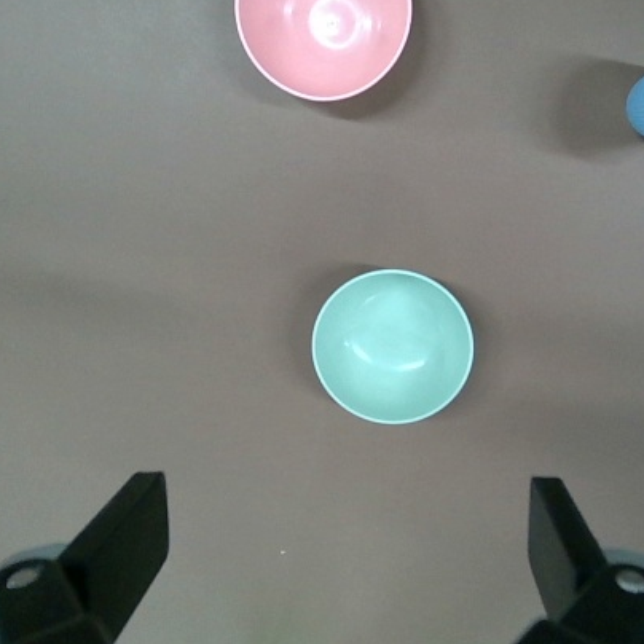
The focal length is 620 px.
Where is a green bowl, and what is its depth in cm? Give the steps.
Location: (392, 335)
Endpoints: (313, 346), (472, 346)
Size in the image = 472 - 313 = 159 px
Real size ~ 13.7 cm
Distance from the camera = focal length * real size / size in the image = 620 * 13.7 / 159 = 53.4 cm
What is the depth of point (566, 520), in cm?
12.5
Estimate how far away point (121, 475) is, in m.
0.60
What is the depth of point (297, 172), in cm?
53.9
